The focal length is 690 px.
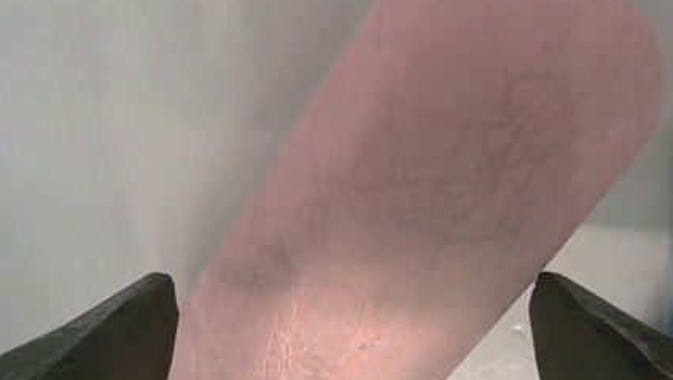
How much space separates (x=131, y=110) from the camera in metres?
0.196

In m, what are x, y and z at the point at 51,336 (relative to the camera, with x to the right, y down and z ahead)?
(-0.044, 0.023, 0.107)

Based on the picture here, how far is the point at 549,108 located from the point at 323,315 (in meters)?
0.075

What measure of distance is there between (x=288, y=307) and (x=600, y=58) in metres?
0.096

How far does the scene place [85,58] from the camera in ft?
0.647

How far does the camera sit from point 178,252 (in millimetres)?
202

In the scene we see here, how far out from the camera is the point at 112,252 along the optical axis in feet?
0.690

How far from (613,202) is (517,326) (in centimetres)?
4.0

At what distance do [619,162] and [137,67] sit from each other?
5.07 inches

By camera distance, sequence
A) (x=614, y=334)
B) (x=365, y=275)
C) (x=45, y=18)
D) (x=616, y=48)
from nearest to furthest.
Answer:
1. (x=614, y=334)
2. (x=616, y=48)
3. (x=365, y=275)
4. (x=45, y=18)

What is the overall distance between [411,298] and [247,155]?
59mm

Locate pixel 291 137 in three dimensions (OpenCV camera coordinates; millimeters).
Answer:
(-11, -13, 176)

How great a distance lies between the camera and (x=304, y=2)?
172 mm

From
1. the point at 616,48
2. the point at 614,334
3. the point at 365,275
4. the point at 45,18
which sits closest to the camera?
the point at 614,334

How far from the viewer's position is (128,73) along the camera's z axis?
194 mm

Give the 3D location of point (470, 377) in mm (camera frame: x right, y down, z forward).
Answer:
(36, 50, 181)

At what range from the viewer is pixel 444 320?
16.8 cm

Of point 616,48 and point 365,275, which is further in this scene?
point 365,275

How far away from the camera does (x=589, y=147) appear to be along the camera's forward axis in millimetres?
153

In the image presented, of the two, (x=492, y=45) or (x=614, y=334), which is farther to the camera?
(x=492, y=45)

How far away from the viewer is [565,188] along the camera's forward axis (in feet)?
0.511

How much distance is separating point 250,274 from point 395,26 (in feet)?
0.239

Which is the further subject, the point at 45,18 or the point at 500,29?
the point at 45,18
